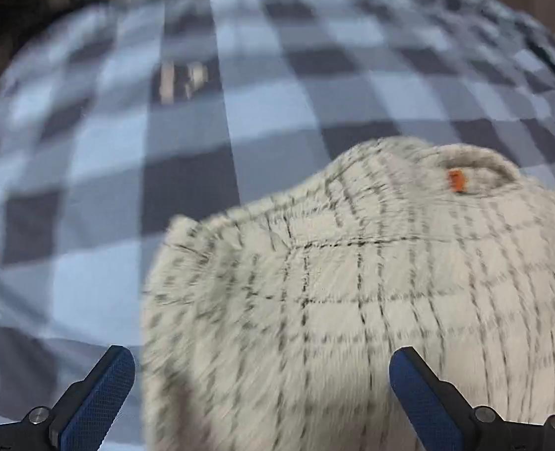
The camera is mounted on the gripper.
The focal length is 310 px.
How far off is the thin dark grid at pixel (x=382, y=311) from whoever took this picture in centimetres? Number only.
14.8
How far off is the grey checked bedcover at pixel (x=108, y=152) from whoever took this picture in centimetres? Number only.
21.6
How far off is the orange tag at pixel (x=456, y=181) from whoever took this picture in centimetres? Number only.
18.8
How far off is the surface at (x=173, y=294) from whoever took this picture in centimetres? Number only.
14.4
How far off is the surface at (x=360, y=196) from whoever took this picture in centimetres? Number only.
18.0
How far off is the surface at (x=46, y=194) from whoever took this picture in centimetres? Number only.
19.7
How far from the camera would you say the surface at (x=370, y=333) is in centimetres? Number only.
14.3
Give me the depth of the surface at (x=483, y=211). In centimetres, please. Number only.
18.0
